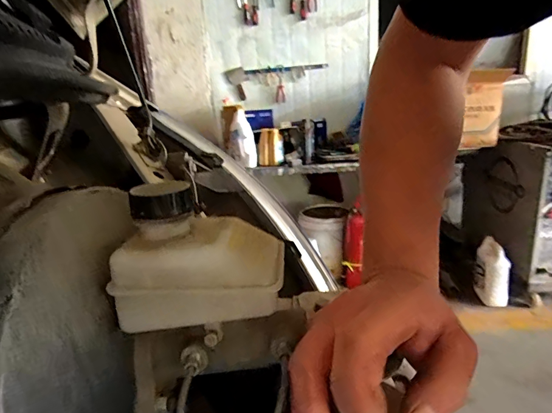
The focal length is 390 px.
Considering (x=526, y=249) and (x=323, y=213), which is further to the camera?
(x=323, y=213)

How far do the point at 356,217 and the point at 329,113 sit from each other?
0.684 metres

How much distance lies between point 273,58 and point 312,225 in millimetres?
956

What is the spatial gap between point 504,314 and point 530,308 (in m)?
0.114

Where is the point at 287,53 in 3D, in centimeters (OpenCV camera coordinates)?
(6.6, -85.0, 215.5)

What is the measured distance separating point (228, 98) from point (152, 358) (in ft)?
6.888

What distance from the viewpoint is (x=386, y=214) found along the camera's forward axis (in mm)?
330

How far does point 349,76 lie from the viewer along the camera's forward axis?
219.6cm

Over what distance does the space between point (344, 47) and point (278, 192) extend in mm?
915

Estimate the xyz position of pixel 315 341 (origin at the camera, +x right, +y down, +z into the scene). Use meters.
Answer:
(0.023, 0.078, 0.224)

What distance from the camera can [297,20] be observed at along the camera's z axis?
2079mm

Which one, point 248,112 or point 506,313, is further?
point 248,112

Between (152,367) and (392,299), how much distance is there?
0.171m

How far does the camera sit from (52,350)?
202 millimetres

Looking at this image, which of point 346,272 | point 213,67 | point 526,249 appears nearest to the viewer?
point 526,249

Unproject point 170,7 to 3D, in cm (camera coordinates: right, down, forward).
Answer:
(-55.4, -104.6, 203.5)

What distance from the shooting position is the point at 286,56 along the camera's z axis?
216.0 cm

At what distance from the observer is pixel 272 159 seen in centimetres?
196.7

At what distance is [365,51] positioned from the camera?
218.6cm

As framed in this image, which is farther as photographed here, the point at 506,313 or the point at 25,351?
the point at 506,313

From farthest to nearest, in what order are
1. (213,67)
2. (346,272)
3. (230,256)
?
(213,67)
(346,272)
(230,256)

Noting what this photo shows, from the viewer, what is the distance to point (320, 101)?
87.55 inches

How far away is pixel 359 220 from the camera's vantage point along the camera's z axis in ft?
6.317
